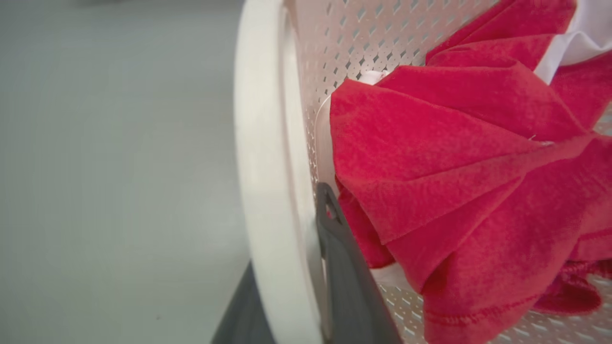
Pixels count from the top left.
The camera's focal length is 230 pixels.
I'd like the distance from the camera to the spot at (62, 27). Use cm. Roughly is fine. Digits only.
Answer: 21
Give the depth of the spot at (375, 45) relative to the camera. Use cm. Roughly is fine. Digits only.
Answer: 17
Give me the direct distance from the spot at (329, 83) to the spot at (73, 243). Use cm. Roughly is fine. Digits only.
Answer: 26
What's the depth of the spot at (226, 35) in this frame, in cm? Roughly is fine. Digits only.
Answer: 22
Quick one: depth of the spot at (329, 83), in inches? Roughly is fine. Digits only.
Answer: 7
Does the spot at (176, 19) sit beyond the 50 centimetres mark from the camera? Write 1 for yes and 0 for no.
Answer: 0
